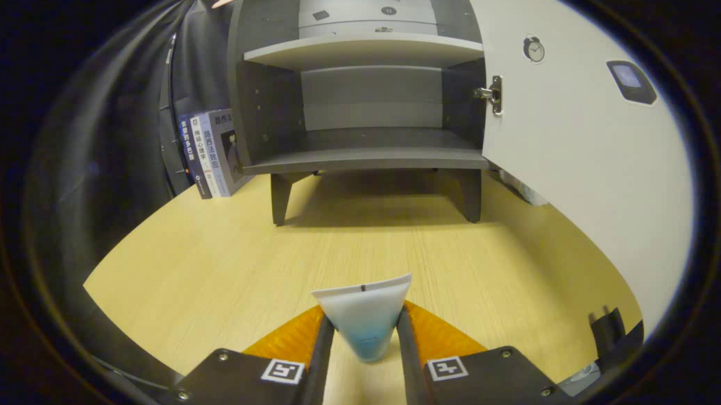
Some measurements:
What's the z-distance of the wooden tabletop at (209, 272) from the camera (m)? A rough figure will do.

about 0.12 metres

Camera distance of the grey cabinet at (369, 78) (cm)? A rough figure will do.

about 22 centimetres

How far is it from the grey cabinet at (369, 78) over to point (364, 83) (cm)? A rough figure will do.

about 1 centimetre

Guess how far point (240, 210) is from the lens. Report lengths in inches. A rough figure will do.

about 8 inches

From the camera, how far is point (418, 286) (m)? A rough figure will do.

about 0.11 metres

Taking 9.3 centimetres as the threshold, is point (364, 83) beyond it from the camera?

yes

